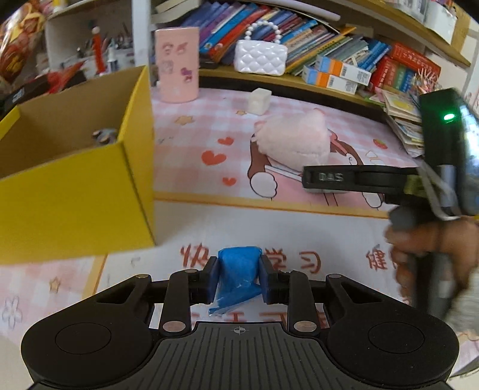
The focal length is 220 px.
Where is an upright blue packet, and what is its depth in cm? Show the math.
Location: (236, 277)
Edges: (235, 305), (236, 246)
Size in pixels = √((236 − 235)² + (305 − 246)²) = 59 px
Real size ≈ 3.7 cm
Distance = focal length × real size ÷ size in pixels = 220 × 3.7 ÷ 59 = 13.8 cm
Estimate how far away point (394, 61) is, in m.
0.453
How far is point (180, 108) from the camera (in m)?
0.395
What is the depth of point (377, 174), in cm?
13.2
